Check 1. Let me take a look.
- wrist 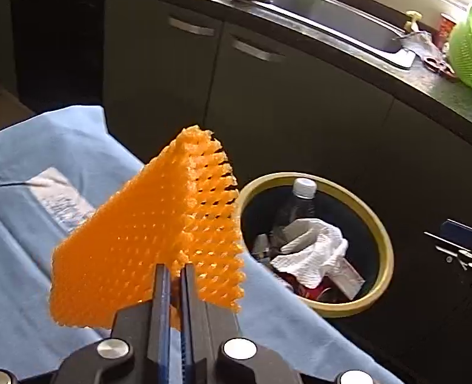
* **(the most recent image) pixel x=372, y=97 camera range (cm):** 69
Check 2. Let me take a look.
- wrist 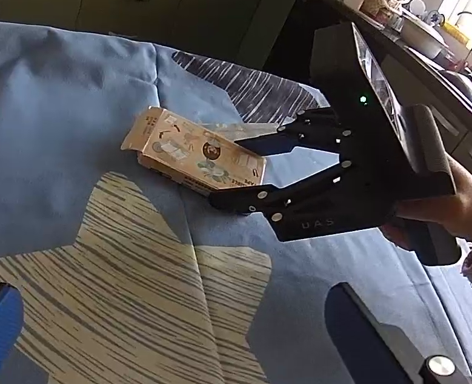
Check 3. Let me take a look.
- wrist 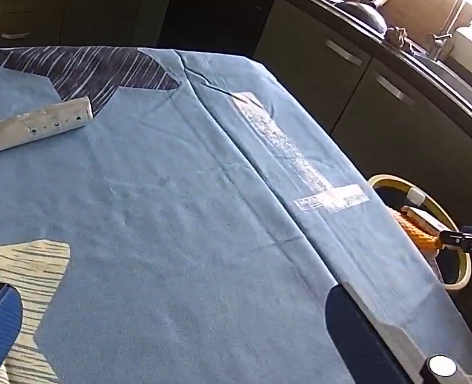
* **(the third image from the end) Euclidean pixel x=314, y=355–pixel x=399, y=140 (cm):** 54
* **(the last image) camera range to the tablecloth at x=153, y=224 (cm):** 29
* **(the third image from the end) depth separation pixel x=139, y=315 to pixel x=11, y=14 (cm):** 111
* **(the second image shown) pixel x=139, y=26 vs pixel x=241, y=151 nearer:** pixel x=241, y=151
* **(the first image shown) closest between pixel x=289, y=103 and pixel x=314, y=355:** pixel x=314, y=355
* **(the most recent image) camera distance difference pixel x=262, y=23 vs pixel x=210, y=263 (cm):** 88
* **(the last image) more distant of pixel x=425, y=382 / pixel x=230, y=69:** pixel x=230, y=69
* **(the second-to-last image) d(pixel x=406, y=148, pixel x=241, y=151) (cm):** 15
